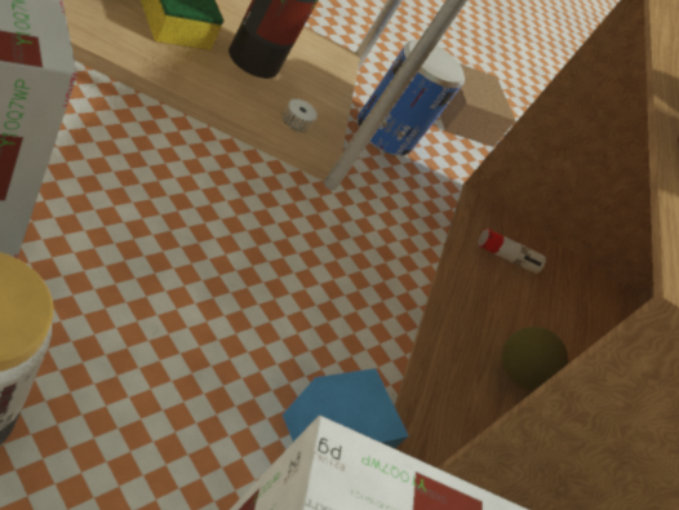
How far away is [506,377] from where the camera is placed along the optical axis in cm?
73.2

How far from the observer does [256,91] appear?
808 millimetres

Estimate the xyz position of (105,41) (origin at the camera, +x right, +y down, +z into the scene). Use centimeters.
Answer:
(-22.5, -20.5, 74.0)

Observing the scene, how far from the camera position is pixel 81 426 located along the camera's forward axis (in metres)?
0.508

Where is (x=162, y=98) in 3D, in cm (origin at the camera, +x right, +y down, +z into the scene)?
(-17.1, -15.1, 74.8)

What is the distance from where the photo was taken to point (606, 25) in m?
0.762

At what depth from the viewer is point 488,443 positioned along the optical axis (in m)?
0.457

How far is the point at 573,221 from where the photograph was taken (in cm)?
89.8

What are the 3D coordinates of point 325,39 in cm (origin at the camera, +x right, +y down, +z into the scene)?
(-1.7, -25.9, 94.4)

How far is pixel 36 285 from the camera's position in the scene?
41.9 centimetres

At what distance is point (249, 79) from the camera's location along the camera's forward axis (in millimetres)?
815

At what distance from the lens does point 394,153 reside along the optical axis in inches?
34.50
